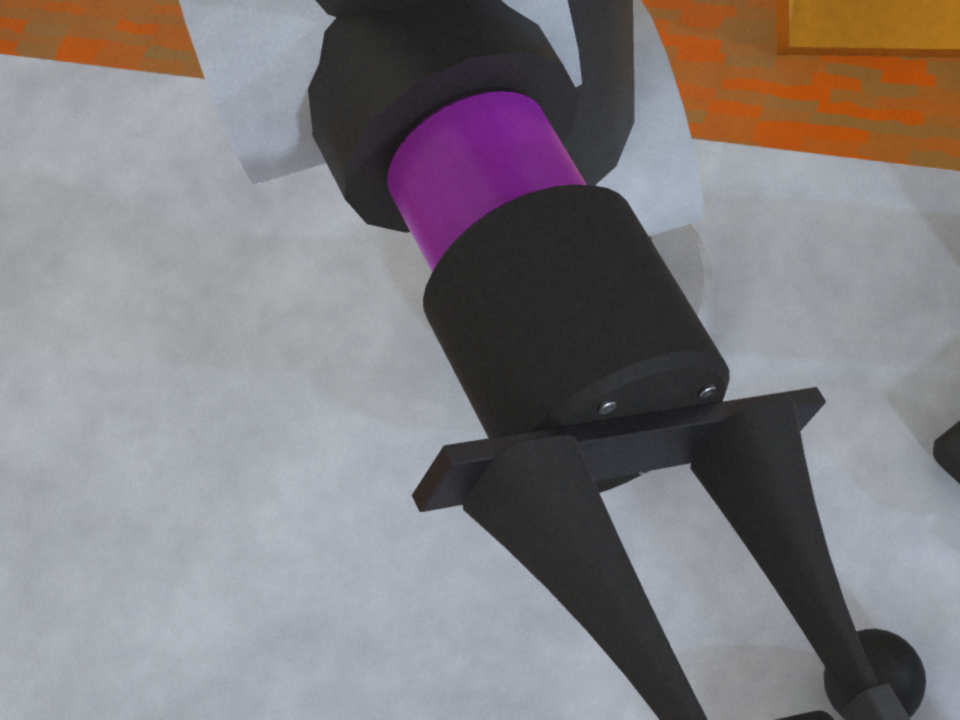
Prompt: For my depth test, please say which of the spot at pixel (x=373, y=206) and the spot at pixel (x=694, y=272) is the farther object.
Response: the spot at pixel (x=694, y=272)

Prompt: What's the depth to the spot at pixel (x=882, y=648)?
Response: about 70.9 centimetres

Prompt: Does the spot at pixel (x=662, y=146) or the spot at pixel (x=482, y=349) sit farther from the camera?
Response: the spot at pixel (x=662, y=146)

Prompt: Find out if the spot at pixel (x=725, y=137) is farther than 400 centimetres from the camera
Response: nope

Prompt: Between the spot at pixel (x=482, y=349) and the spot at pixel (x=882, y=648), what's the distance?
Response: about 33.2 centimetres

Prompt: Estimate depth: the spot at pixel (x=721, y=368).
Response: about 45.0 centimetres

